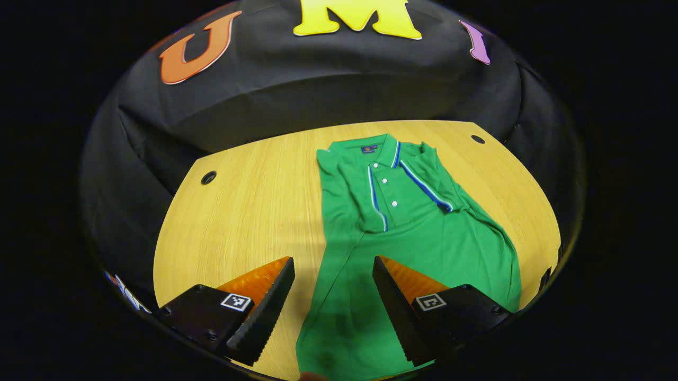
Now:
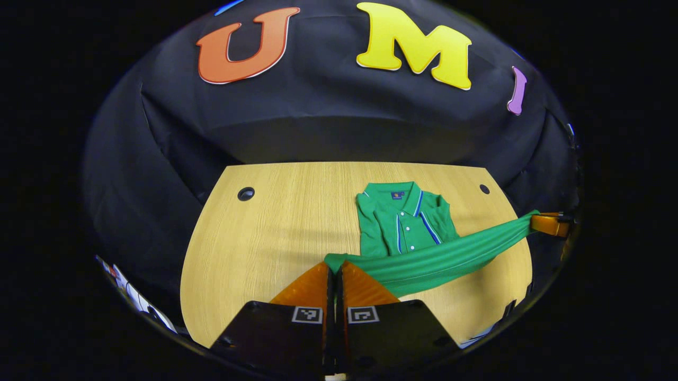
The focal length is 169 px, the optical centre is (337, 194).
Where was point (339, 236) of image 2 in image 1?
[296, 201]
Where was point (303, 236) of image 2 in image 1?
[256, 206]
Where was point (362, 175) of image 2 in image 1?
[327, 137]
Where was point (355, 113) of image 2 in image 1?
[301, 75]
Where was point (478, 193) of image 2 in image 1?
[471, 143]
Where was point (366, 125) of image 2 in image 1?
[316, 84]
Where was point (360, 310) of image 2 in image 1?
on the gripper
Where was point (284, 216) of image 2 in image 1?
[240, 190]
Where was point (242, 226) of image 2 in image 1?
[202, 208]
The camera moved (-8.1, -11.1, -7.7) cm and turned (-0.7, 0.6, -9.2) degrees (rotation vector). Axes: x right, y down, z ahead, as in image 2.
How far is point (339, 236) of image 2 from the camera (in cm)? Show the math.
In image 1: (296, 201)
Lens distortion: too large to triangulate
Estimated depth ≈ 37.5 cm
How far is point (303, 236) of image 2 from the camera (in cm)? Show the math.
In image 1: (256, 206)
Lens distortion: too large to triangulate
Estimated depth ≈ 37.4 cm
